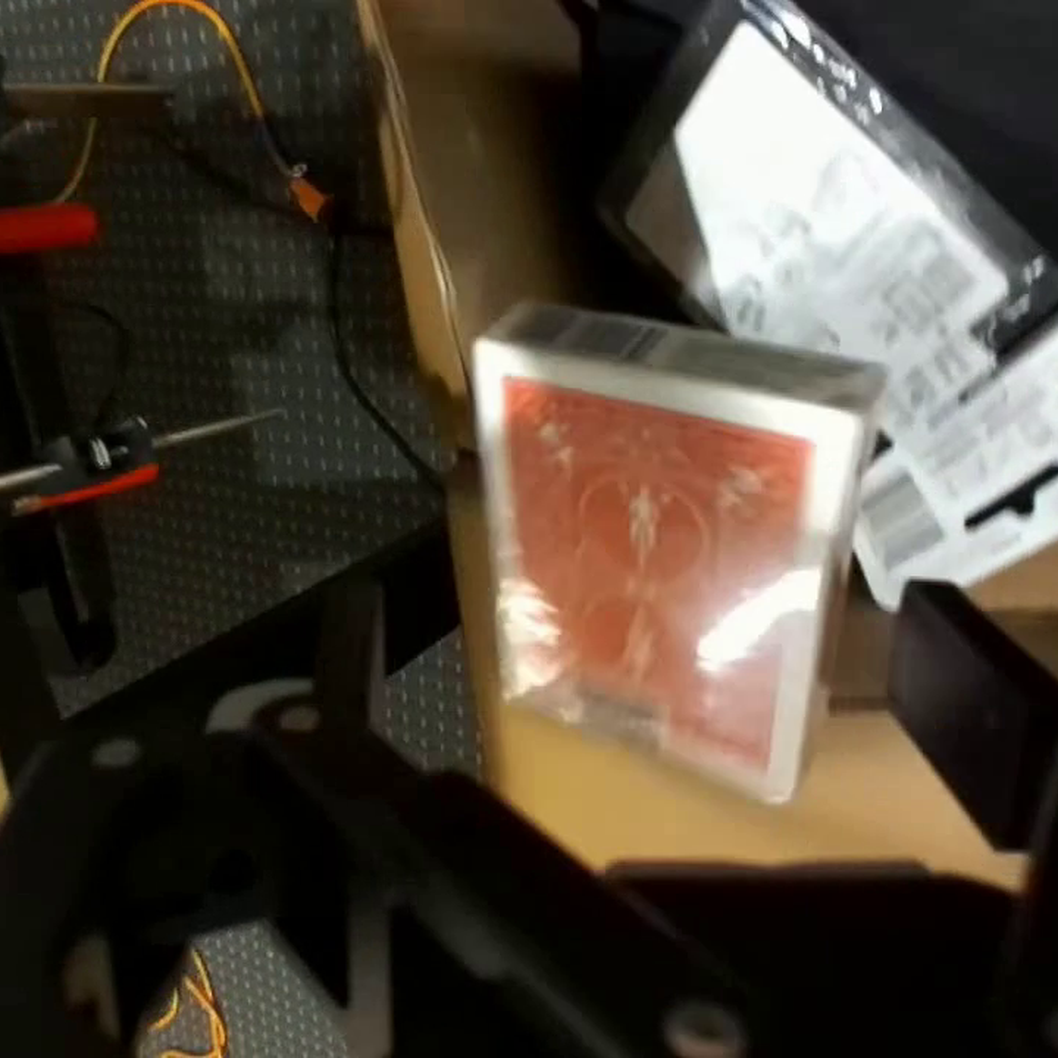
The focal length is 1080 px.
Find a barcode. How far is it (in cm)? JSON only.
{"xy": [901, 523], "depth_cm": 32.2}
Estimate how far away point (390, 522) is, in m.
1.234
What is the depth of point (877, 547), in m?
0.329
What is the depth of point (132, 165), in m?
1.283
